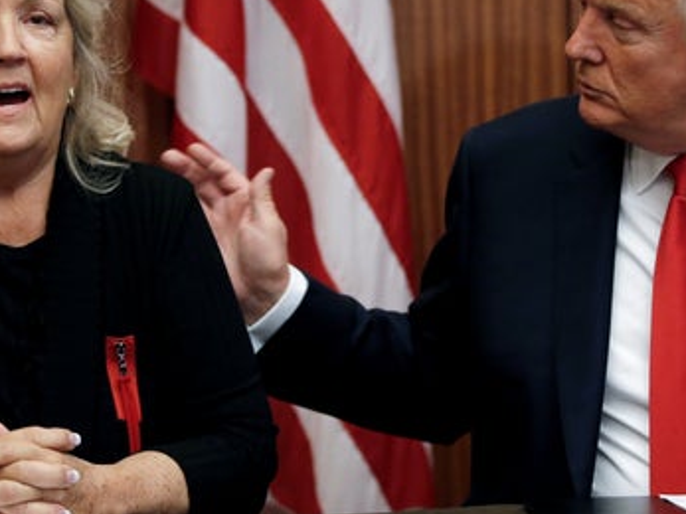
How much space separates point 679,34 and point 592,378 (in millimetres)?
550

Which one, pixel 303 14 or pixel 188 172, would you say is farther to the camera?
pixel 303 14

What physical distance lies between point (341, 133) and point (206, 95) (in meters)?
0.31

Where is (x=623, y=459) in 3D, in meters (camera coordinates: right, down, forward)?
(0.41, 0.29, 2.70)

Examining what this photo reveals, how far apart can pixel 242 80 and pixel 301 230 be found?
36cm

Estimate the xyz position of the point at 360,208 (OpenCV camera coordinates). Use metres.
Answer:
(0.04, -0.11, 4.05)

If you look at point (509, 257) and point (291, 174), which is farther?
point (291, 174)

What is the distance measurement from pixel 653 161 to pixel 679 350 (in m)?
0.36

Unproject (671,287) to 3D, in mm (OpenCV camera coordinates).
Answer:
(473, 44, 2669)

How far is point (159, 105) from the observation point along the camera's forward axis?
424 centimetres

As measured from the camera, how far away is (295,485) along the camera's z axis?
409cm

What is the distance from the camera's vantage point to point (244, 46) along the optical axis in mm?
4021

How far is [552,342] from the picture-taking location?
2.74 m

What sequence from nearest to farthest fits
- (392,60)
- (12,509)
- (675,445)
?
(12,509), (675,445), (392,60)

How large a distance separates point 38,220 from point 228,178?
1.01 ft

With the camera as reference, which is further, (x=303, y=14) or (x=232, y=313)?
(x=303, y=14)

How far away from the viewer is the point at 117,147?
2824 mm

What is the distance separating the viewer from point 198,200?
2768mm

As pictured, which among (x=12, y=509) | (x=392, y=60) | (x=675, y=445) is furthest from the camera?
(x=392, y=60)

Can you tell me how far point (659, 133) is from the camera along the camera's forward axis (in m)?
2.79

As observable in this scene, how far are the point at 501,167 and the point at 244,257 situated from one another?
438mm

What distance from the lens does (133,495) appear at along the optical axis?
7.25ft

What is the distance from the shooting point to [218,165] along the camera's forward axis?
9.25 feet
